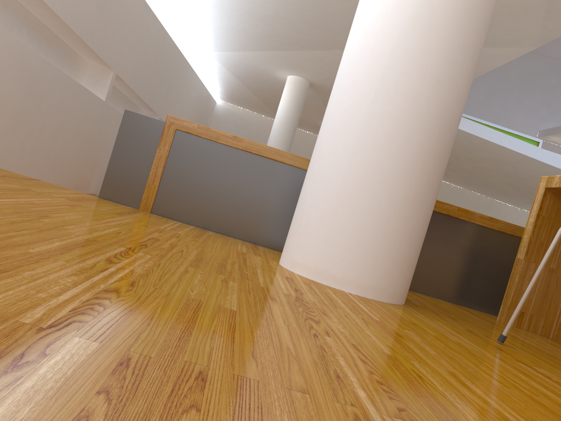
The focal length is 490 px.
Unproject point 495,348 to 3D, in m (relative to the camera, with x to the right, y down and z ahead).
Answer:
(0.52, 0.34, 1.19)

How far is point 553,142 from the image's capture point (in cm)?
1343

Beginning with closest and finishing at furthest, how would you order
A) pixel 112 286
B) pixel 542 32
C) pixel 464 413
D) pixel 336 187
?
pixel 464 413 → pixel 112 286 → pixel 336 187 → pixel 542 32

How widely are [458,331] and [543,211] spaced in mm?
879

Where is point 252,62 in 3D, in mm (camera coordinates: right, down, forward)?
(-491, -2581, 8461)

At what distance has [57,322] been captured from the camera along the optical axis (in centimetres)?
48

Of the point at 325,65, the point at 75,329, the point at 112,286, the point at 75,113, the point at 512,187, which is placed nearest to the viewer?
the point at 75,329

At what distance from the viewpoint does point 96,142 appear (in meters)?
4.09

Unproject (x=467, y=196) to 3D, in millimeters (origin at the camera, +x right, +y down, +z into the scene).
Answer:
(5164, -386, 13410)

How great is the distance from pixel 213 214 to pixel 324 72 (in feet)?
21.2

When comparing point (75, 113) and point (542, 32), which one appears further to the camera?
point (542, 32)

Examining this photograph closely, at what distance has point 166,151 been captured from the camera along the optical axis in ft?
6.56

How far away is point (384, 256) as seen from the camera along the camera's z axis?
1409mm

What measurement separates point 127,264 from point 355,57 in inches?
38.8

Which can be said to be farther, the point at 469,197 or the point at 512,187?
the point at 469,197

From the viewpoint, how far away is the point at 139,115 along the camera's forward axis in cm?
199

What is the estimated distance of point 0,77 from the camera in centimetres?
237

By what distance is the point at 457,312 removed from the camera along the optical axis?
1.80m

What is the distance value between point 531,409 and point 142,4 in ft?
14.3

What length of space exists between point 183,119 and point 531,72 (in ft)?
46.1

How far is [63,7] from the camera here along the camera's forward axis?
9.17ft

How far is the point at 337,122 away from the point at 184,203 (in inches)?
32.3

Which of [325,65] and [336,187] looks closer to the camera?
[336,187]
